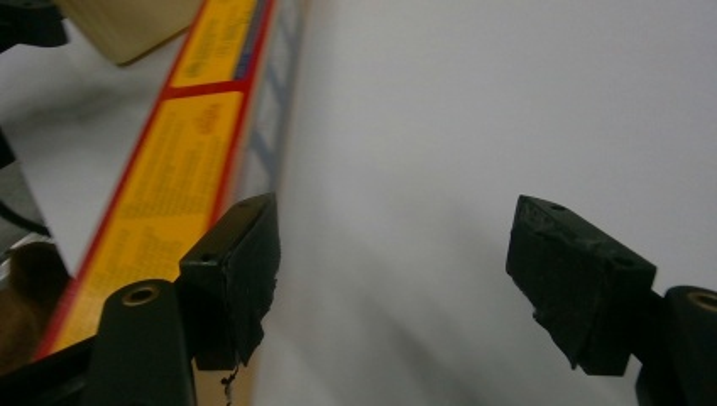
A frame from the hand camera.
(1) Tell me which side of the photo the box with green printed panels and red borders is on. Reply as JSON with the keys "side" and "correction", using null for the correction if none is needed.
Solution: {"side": "left", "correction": "The printed panels are yellow, not green."}
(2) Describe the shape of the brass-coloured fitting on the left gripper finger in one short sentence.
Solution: The brass-coloured fitting is a round ring.
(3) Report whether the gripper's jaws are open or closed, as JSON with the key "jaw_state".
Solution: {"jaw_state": "open"}
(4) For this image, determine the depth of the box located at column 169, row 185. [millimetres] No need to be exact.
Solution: 148 mm.
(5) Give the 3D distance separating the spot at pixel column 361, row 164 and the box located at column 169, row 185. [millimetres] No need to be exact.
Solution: 101 mm.
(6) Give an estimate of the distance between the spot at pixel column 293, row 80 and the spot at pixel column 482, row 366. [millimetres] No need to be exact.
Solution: 218 mm.
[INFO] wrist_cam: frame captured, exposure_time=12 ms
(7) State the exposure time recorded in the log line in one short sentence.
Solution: The recorded exposure time is 12 ms.
